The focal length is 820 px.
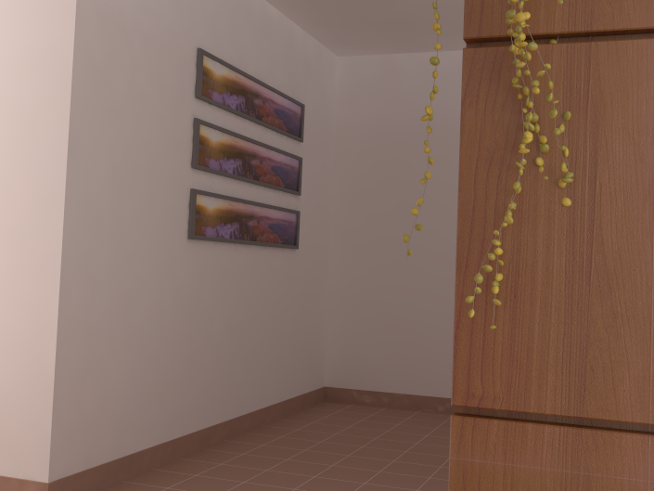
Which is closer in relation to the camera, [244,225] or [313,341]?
[244,225]

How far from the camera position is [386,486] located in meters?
3.64

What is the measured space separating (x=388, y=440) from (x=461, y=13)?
8.30ft

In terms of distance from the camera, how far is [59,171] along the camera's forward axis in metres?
3.17

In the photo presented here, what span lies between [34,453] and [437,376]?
313cm

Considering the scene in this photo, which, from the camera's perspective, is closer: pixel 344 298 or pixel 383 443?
pixel 383 443

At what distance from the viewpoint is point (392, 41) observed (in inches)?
218

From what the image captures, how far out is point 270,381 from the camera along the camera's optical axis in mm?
5030

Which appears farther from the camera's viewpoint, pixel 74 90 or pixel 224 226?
pixel 224 226

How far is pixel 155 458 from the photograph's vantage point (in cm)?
381

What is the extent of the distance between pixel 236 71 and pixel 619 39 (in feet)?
12.3

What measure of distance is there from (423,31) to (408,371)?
7.55ft

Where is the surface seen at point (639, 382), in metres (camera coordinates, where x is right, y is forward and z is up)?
(0.31, 0.82, -0.14)

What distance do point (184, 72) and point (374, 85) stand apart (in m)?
2.23

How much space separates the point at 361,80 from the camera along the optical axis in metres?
5.93

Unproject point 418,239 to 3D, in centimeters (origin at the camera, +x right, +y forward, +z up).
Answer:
(64, 574, 5)

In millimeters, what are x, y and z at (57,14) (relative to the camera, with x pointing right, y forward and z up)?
(-1055, 3200, 903)

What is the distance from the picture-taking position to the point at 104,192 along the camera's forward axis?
11.1 feet

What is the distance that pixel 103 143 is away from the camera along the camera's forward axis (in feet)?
11.0

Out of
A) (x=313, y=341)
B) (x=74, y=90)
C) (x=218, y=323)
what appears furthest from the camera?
(x=313, y=341)

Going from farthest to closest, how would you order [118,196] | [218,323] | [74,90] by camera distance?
1. [218,323]
2. [118,196]
3. [74,90]

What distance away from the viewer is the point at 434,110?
18.8 feet

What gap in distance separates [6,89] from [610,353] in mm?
2982
